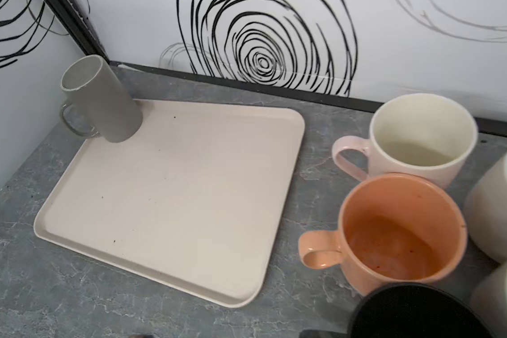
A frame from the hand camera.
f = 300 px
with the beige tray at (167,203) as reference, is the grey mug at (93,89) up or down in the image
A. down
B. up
B
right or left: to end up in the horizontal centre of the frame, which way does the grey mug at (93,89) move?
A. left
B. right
B
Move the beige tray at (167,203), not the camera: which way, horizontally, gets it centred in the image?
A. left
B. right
B
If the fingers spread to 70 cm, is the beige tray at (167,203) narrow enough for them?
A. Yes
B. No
A
